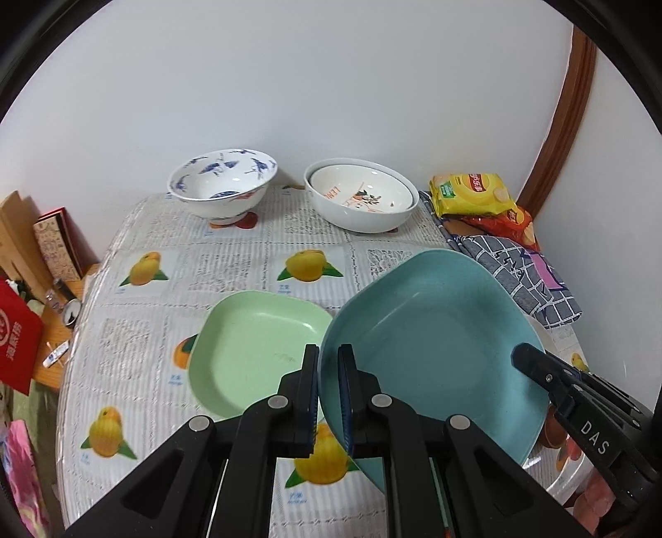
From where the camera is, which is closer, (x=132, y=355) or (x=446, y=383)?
(x=446, y=383)

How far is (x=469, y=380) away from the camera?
0.449 feet

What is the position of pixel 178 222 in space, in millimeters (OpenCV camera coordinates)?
(-258, -115, 378)

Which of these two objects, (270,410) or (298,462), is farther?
(298,462)

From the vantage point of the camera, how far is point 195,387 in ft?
0.66

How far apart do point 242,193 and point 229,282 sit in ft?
0.40

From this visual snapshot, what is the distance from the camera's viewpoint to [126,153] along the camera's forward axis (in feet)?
1.13

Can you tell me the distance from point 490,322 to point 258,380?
0.21 m

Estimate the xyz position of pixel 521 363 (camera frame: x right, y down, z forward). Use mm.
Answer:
(132, 51, 129)

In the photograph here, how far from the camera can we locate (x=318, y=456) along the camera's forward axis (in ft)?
0.67

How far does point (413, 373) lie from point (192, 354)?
0.20 m

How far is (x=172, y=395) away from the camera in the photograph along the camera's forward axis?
0.708 ft

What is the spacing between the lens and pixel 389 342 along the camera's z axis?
0.459 ft

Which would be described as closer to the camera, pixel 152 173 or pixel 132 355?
pixel 132 355

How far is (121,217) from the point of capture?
1.474 feet

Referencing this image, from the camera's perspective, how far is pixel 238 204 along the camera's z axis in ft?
1.08

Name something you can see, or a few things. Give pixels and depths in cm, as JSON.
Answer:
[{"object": "green plate", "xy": [256, 348], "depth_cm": 25.7}, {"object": "blue plate", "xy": [434, 344], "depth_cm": 14.4}, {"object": "counter", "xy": [231, 248], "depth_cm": 35.3}]

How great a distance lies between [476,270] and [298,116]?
40.8cm
